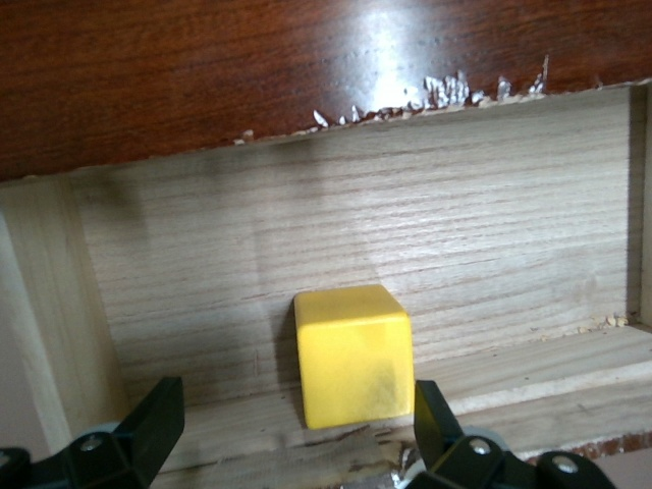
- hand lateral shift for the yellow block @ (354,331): right by 2.1 cm
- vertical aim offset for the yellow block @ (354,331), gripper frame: up by 2.4 cm
